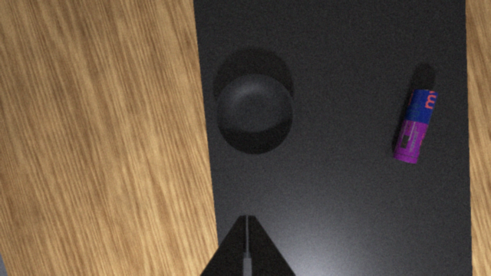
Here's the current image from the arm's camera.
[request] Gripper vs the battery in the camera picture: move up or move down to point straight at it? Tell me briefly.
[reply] Up, in its own frame.
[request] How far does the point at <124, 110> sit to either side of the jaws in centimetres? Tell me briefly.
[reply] Approximately 15.4 cm left.
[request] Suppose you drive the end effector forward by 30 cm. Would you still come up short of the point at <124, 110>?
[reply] no
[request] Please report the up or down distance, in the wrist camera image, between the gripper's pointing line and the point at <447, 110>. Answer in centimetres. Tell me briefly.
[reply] Should be 2.8 cm up.
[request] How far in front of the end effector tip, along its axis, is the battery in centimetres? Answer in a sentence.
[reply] That'd be 10.7 cm.
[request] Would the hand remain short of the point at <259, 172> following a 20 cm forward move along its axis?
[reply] no
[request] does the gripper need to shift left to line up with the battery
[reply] no
